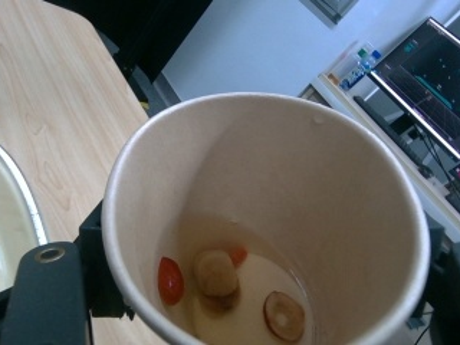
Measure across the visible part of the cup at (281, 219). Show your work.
Actual size ≈ 7.1 cm
Endpoints: (102, 219), (424, 219)
Size in pixels = 424 − 102 = 322 px
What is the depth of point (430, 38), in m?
1.476
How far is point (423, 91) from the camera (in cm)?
150.2
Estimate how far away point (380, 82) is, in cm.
160.6
